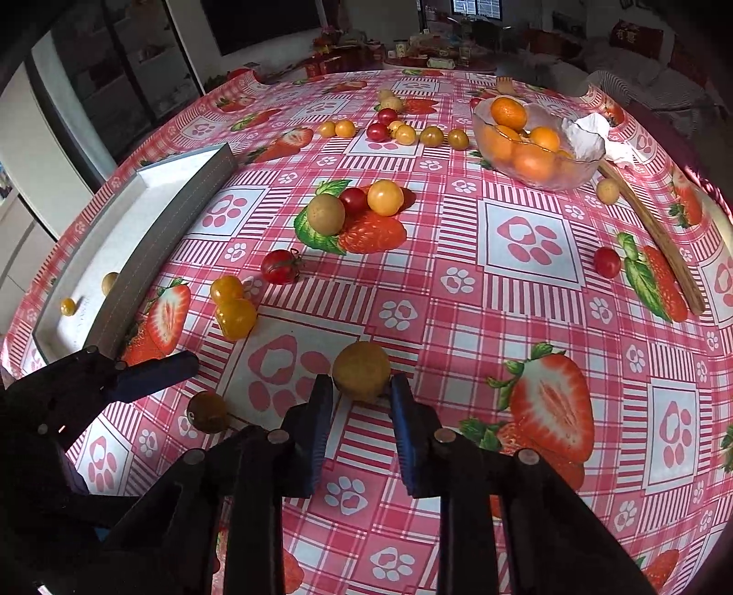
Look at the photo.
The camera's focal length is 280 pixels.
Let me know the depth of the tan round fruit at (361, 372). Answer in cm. 11.2 cm
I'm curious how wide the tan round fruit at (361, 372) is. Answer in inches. 0.9 in
